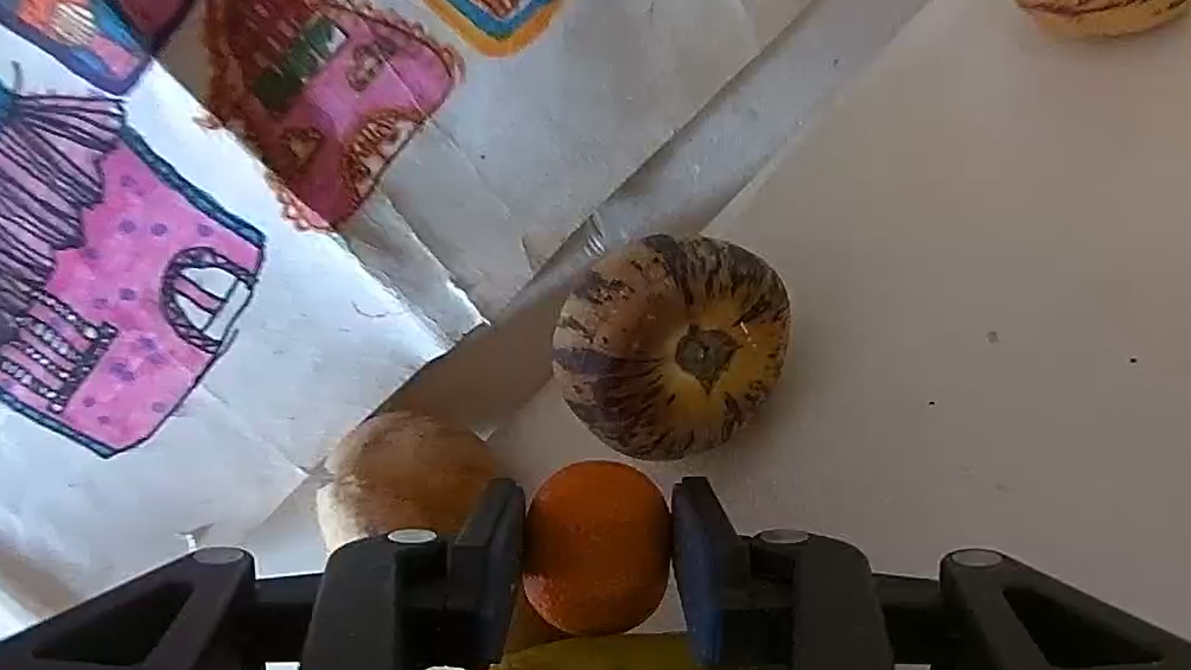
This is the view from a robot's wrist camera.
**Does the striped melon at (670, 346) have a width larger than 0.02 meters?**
yes

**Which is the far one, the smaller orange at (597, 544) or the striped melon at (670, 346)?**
the striped melon

